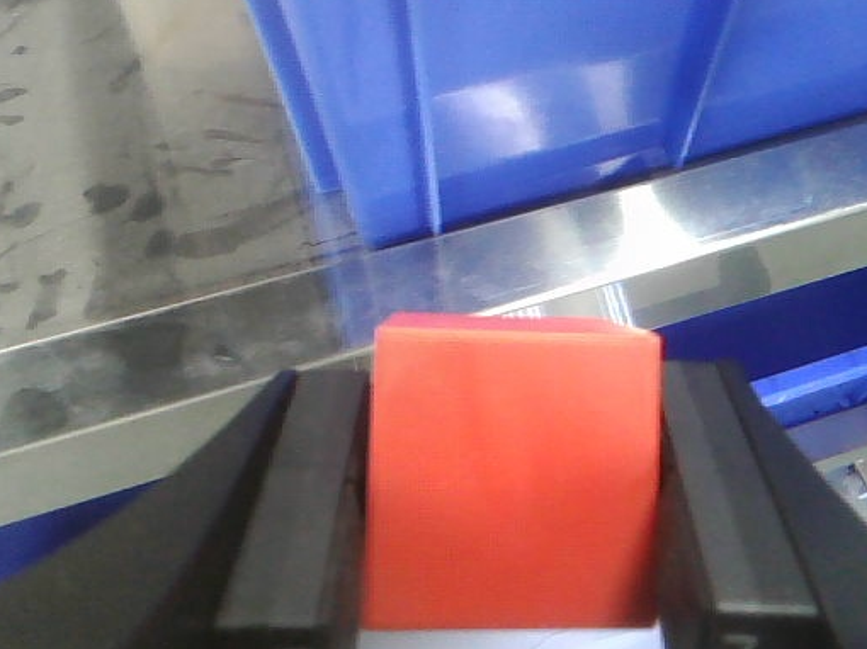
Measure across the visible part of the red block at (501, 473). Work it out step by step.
True size ~ 3.3 cm
Endpoints: (370, 470), (658, 478)
Size in pixels = sqrt((658 - 370)**2 + (478 - 470)**2) = 288 px
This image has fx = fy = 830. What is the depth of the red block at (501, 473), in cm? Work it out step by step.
Depth = focal length * true size / size in pixels = 830 * 3.3 / 288 = 9.5 cm
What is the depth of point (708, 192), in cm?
31.8
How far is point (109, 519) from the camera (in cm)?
7.8
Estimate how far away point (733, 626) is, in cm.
7.2
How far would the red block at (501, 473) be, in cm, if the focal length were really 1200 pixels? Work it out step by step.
Depth = focal length * true size / size in pixels = 1200 * 3.3 / 288 = 13.8 cm
